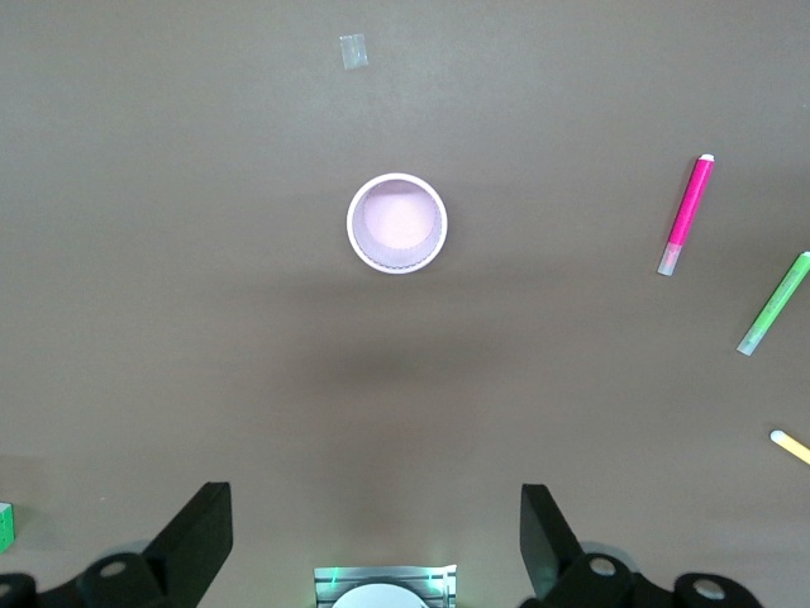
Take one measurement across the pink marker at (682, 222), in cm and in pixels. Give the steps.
Physical size ≈ 13.0 cm
Opposite edges: (664, 273), (708, 154)
Apparent size = √((708 - 664)² + (273 - 154)²) = 127 px
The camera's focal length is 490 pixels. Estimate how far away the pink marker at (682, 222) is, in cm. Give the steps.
Distance from the camera = focal length · physical size / apparent size = 490 · 13.0 / 127 = 50.2 cm
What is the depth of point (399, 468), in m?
0.622
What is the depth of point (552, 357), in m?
0.579
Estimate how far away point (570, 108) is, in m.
0.500
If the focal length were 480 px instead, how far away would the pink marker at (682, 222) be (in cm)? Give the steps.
Distance from the camera = focal length · physical size / apparent size = 480 · 13.0 / 127 = 49.1 cm
